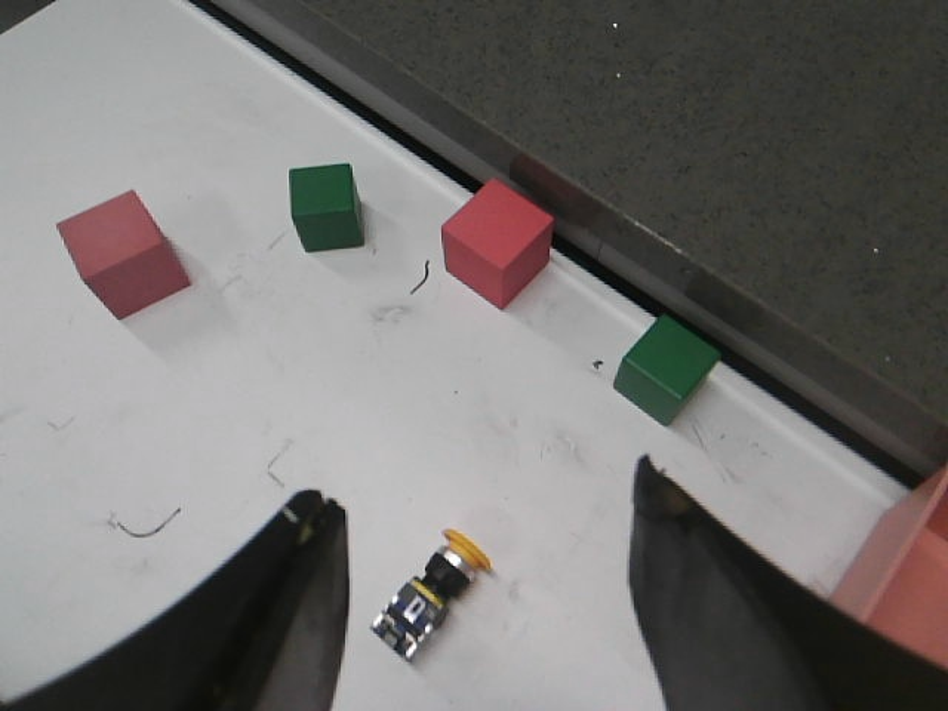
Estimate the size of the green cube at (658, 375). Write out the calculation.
Real size ≈ 6.2 cm
Endpoints: (637, 404), (690, 332)
Size in the image = √((690 − 637)² + (404 − 332)²) = 89 px
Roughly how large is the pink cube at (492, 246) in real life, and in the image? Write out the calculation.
Real size ≈ 7.9 cm
Endpoints: (465, 284), (526, 200)
Size in the image = √((526 − 465)² + (284 − 200)²) = 104 px
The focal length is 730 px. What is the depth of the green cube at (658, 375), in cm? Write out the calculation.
Depth = focal length × real size / size in the image = 730 × 6.2 / 89 = 50.9 cm
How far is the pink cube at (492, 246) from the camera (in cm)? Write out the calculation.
Depth = focal length × real size / size in the image = 730 × 7.9 / 104 = 55.5 cm
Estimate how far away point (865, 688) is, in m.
0.061
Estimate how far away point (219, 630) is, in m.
0.074
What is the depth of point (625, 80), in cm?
53.6
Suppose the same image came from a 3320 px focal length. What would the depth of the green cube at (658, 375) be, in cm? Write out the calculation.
Depth = focal length × real size / size in the image = 3320 × 6.2 / 89 = 231.3 cm
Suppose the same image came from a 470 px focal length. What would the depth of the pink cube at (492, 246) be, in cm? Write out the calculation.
Depth = focal length × real size / size in the image = 470 × 7.9 / 104 = 35.7 cm
